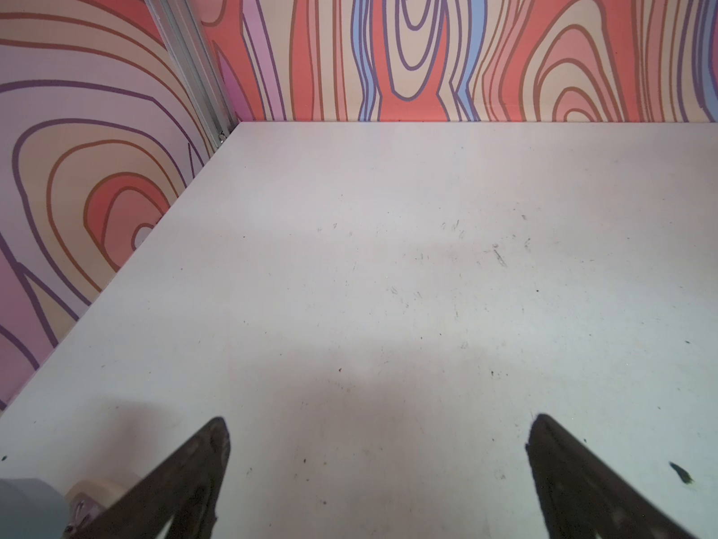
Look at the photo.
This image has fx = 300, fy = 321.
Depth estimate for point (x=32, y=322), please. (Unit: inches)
Seen from the camera, point (x=32, y=322) lies at a depth of 9.9 inches.

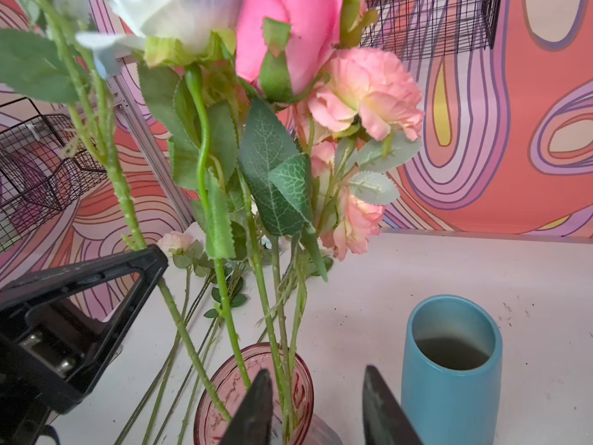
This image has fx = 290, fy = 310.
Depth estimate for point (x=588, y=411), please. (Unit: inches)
Seen from the camera, point (x=588, y=411) lies at a depth of 13.1 inches.

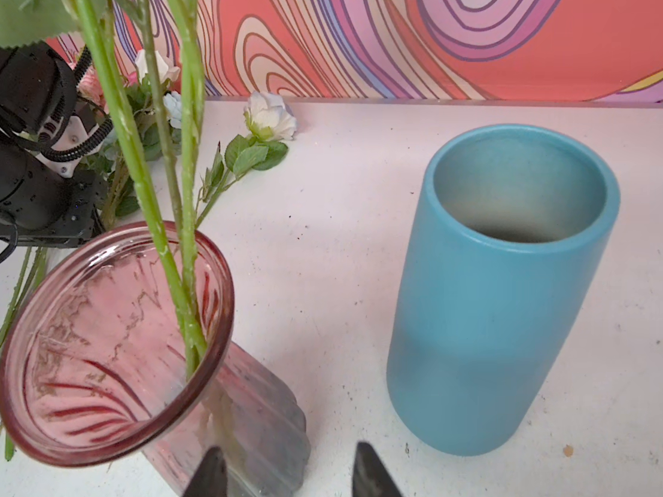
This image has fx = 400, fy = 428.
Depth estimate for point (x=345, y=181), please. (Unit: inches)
Seen from the camera, point (x=345, y=181) lies at a depth of 19.6 inches.

